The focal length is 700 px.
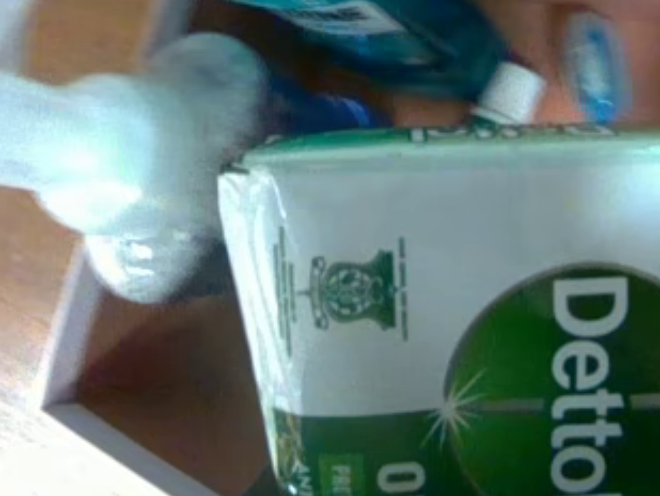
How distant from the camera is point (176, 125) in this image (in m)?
0.189

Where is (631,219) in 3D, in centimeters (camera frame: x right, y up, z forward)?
(2.9, 0.3, 6.2)

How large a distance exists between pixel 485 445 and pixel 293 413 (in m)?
0.019

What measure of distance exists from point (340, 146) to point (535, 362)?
0.092ft

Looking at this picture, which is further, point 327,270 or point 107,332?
point 107,332

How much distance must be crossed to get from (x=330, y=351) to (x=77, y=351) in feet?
0.645

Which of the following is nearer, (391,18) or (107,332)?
(391,18)

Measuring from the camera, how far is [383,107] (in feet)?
0.928

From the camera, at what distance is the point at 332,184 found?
66 millimetres

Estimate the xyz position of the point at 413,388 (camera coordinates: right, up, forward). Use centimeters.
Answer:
(0.8, -1.4, 6.8)

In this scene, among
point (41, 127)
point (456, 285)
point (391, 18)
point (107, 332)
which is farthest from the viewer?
point (107, 332)

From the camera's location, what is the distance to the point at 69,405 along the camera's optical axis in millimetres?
250

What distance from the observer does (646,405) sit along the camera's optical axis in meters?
0.065

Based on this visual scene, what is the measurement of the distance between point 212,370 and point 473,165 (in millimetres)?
254

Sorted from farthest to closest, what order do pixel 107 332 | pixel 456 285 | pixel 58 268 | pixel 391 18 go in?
pixel 58 268 > pixel 107 332 > pixel 391 18 > pixel 456 285

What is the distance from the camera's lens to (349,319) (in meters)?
0.068

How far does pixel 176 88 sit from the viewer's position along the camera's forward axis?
19.6 centimetres

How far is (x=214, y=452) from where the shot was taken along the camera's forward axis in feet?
0.812

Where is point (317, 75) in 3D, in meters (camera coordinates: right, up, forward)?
(-0.004, 0.070, 0.285)

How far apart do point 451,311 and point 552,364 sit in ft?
0.037

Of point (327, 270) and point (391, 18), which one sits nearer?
point (327, 270)

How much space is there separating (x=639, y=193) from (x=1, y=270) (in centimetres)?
39.9

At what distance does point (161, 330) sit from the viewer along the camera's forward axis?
0.894 feet
